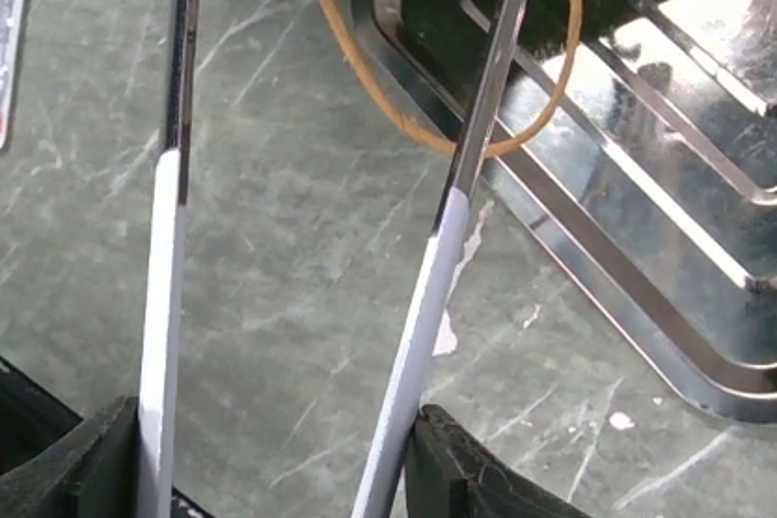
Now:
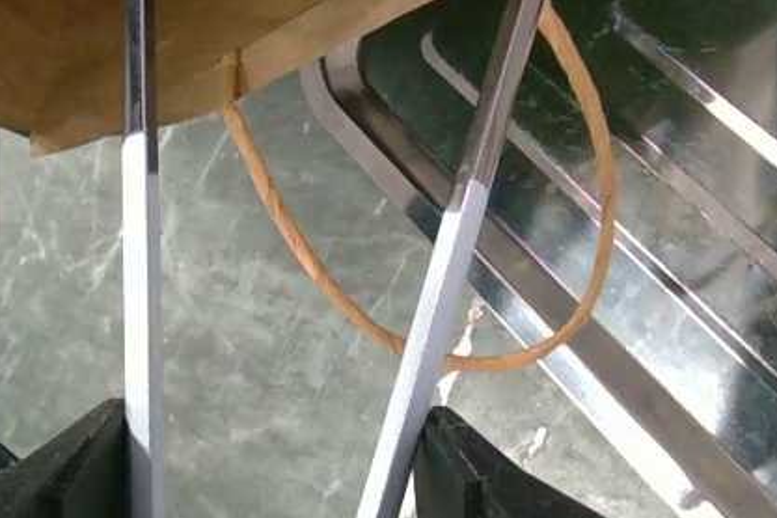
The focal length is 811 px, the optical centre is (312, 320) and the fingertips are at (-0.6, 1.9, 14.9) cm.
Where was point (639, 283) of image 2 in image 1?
[625, 188]
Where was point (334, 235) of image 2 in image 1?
[363, 149]
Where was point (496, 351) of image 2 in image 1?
[502, 245]
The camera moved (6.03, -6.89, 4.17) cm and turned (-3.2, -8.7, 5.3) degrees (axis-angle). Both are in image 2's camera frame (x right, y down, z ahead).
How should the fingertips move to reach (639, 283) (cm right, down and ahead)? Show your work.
In image 1: (625, 188)
Lens distortion: small
Without the rotation = (625, 188) rotated by (3.2, 8.7, -5.3) degrees = (764, 92)
Shift in y = 92 - 283 = -191 px
Pixels from centre = 92 - 320 = -228 px
Depth = (focal length × move down - pixels from centre × move ahead) / shift = (811 × (-6.89) - (-228) × 4.17) / (-191) = (-5587.79 - (-950.76)) / (-191) = -4637.03 / (-191) = 24.3 cm
Right of the camera = (x - centre x) × depth / focal length = (639 - 312) × 24.3 / 811 = 9.8 cm
Down from the camera = (y - centre y) × depth / focal length = (283 - 320) × 24.3 / 811 = -1.1 cm
From the fingertips = (right, down, depth) - fingertips = (9.8, -1.1, 24.3) - (-0.6, 1.9, 14.9) = (10.4, -3.0, 9.4) cm
Between the fingers? no
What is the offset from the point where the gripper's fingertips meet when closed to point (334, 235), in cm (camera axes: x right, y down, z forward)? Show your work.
In image 1: (363, 149)
Lens distortion: small
Without the rotation = (363, 149) rotated by (3.2, 8.7, -5.3) degrees = (471, 87)
Shift in y = 87 - 235 = -148 px
Pixels from centre = 87 - 320 = -233 px
Depth = (focal length × move down - pixels from centre × move ahead) / shift = (811 × (-6.89) - (-233) × 4.17) / (-148) = (-5587.79 - (-971.61)) / (-148) = -4616.18 / (-148) = 31.2 cm
Right of the camera = (x - centre x) × depth / focal length = (334 - 312) × 31.2 / 811 = 0.8 cm
Down from the camera = (y - centre y) × depth / focal length = (235 - 320) × 31.2 / 811 = -3.3 cm
From the fingertips = (right, down, depth) - fingertips = (0.8, -3.3, 31.2) - (-0.6, 1.9, 14.9) = (1.4, -5.2, 16.3) cm
Between the fingers? no
